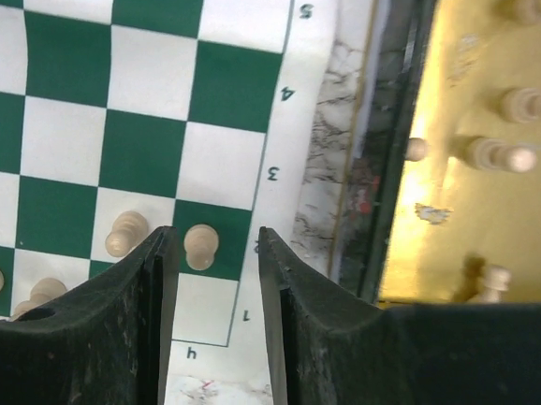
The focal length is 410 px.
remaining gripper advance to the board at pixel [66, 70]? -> 0.074 m more.
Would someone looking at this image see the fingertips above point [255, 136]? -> No.
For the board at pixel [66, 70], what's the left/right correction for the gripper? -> 0.068 m to the left.
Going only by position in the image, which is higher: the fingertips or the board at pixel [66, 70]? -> The board at pixel [66, 70] is higher in the image.
